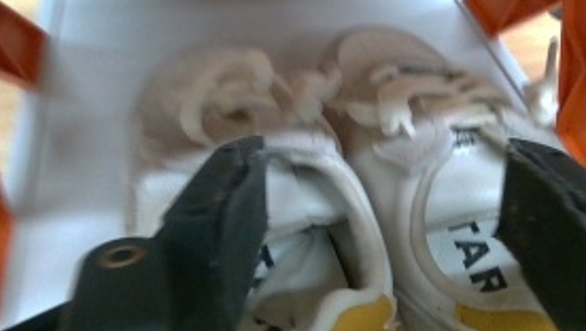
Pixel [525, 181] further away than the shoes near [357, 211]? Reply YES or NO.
NO.
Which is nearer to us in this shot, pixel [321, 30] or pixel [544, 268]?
Pixel [544, 268].
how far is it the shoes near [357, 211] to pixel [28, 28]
18.8 centimeters.
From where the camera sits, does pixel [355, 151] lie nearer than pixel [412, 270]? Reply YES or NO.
NO.
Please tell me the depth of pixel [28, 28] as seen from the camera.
22.1 centimeters.
